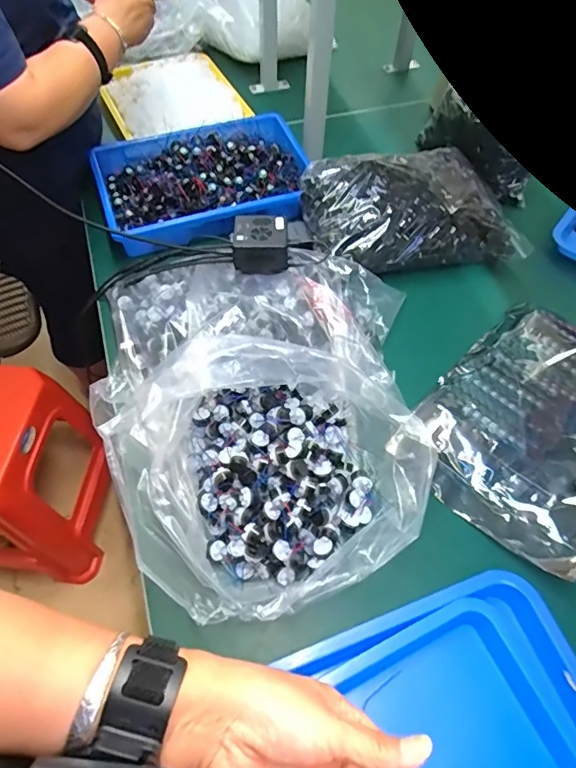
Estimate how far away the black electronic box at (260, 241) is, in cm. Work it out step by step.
Edge pixels: (260, 215), (260, 274)
Real span ≈ 8.4 cm
Apparent span = 274 − 215 = 59 px
Focal length ≈ 490 px
Distance = focal length × real span ÷ apparent span = 490 × 8.4 ÷ 59 = 69.8 cm
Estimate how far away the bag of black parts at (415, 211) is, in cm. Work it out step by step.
Edge pixels: (305, 223), (498, 202)
Real span ≈ 32.2 cm
Apparent span = √((498 − 305)² + (223 − 202)²) = 194 px
Distance = focal length × real span ÷ apparent span = 490 × 32.2 ÷ 194 = 81.3 cm
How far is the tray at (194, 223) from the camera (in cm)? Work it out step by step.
Edge pixels: (102, 205), (306, 156)
Real span ≈ 37.8 cm
Apparent span = √((306 − 102)² + (205 − 156)²) = 210 px
Distance = focal length × real span ÷ apparent span = 490 × 37.8 ÷ 210 = 88.2 cm
